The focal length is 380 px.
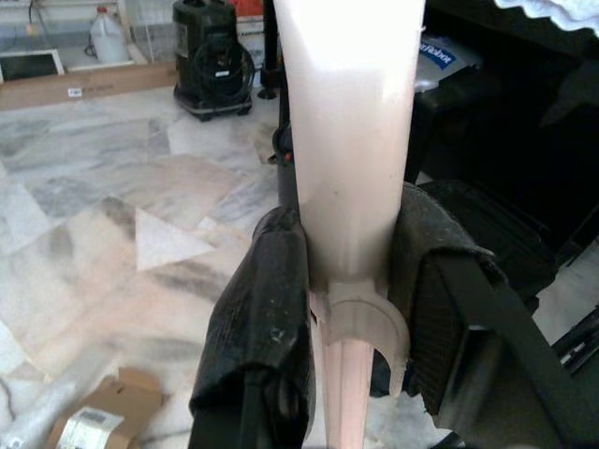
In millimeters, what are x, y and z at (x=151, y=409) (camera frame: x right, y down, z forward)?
(-285, 362, 721)

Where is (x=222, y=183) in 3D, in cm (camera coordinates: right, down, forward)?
(-25.8, -12.0, 125.6)

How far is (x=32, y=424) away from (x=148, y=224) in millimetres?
544

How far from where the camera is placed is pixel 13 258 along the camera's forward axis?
0.982 m

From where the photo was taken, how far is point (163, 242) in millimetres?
1058

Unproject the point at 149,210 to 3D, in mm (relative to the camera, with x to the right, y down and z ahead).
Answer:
(-456, -27, 1143)

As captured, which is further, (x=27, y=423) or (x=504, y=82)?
(x=504, y=82)

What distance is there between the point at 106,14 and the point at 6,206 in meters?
1.060

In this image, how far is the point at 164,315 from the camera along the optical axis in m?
0.902

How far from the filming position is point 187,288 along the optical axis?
37.73 inches

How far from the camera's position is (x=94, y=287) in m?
0.940

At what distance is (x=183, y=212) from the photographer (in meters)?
1.148

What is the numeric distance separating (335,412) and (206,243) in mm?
975

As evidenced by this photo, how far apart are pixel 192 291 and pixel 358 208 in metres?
0.944

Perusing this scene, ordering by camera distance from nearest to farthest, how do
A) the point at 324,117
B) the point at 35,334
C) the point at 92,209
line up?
1. the point at 324,117
2. the point at 35,334
3. the point at 92,209

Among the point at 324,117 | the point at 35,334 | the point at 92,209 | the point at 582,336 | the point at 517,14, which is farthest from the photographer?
the point at 92,209

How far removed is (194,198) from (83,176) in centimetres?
38.1

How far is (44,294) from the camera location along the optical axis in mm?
918

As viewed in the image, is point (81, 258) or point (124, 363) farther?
point (81, 258)

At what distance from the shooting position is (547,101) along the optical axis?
0.841 m

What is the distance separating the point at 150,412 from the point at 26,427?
0.217 metres

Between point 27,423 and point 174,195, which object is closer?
point 27,423

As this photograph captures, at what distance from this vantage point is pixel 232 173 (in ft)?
4.262
